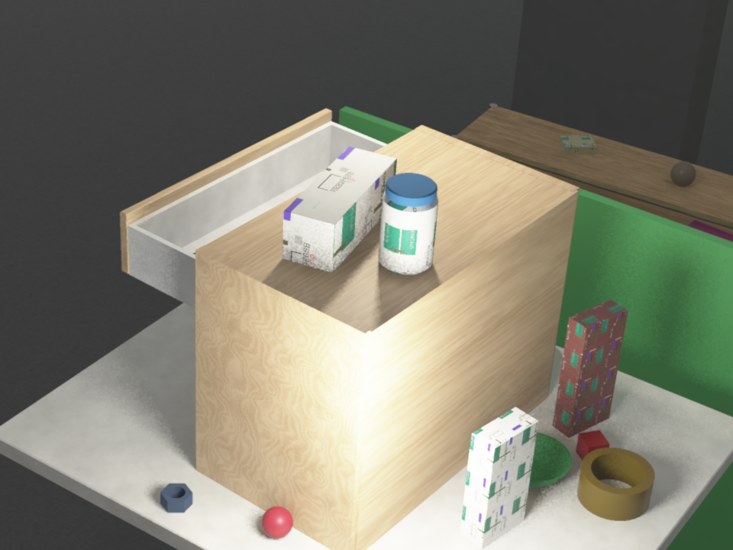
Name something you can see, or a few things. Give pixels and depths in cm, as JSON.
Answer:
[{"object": "box", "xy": [337, 209], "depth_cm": 193.1}]

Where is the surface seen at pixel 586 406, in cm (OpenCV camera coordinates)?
(32.6, 19.6, 226.2)

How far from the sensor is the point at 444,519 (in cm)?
210.5

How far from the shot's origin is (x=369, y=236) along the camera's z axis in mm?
2021

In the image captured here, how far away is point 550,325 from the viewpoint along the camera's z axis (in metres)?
2.26

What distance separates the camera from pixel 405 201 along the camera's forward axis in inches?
74.20

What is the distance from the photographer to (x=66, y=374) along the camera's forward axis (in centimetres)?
382.3

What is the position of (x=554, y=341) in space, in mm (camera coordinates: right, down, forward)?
(284, 101, 2296)

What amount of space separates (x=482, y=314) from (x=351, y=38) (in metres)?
3.74

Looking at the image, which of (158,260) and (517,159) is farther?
(517,159)

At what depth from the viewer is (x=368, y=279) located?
1930 mm

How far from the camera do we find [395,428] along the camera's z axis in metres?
1.98

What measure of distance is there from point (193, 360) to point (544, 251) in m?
0.60

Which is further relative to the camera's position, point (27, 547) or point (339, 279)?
point (27, 547)

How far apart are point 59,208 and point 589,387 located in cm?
260.6

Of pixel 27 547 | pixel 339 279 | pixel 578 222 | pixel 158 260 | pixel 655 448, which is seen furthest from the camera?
pixel 27 547

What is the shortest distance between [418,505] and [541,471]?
199 millimetres

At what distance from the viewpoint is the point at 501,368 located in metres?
2.17
